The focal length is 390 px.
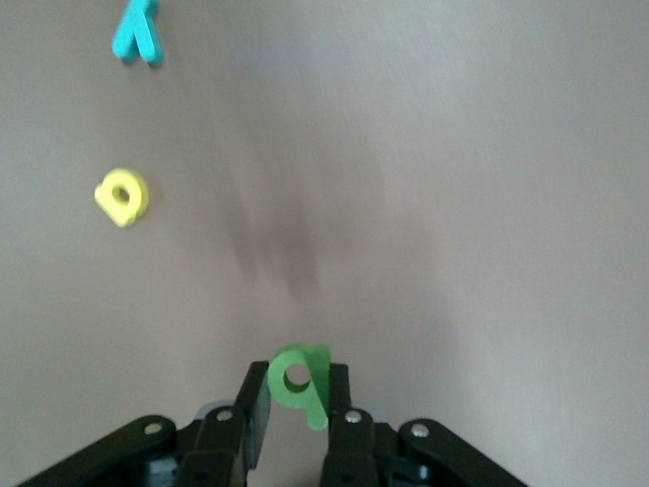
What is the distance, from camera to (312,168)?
0.201 metres

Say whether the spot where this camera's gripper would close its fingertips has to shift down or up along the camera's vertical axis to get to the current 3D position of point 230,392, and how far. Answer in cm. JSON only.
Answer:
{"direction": "down", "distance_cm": 2.8}

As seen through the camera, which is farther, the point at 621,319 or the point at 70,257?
the point at 70,257

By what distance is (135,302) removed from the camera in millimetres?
231

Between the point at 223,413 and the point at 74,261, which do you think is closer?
the point at 223,413

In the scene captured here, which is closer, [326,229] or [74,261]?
[326,229]

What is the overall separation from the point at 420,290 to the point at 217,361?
12.4 cm

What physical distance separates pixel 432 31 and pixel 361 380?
182 millimetres

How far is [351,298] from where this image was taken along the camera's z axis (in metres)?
0.211

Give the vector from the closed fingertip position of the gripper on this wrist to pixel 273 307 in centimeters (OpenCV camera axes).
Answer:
(-1.9, -2.5, 5.5)

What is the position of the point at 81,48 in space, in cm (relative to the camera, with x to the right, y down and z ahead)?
(-13.1, -10.5, 20.7)

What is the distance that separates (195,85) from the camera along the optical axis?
20.2cm

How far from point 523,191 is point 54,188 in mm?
256

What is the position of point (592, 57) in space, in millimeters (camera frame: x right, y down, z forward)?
(119, -84, 174)

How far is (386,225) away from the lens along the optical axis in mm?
201

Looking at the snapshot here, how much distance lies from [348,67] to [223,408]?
6.25 inches

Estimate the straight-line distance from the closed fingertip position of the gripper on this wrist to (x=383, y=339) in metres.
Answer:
0.065

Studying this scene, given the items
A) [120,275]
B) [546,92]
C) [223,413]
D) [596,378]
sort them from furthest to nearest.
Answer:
[120,275] > [596,378] > [546,92] > [223,413]

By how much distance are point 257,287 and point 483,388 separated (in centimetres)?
13.4

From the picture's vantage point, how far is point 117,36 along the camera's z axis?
0.640ft

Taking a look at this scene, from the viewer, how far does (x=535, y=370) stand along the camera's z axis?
0.204m

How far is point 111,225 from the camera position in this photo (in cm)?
22.4

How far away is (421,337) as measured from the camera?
0.210m

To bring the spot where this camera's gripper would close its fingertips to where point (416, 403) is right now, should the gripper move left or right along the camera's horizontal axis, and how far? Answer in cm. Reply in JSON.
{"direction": "right", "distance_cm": 6.0}

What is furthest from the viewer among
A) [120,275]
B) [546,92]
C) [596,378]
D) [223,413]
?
[120,275]

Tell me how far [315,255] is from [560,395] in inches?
5.84

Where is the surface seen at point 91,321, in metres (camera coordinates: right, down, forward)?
(-0.144, 0.047, 0.238)
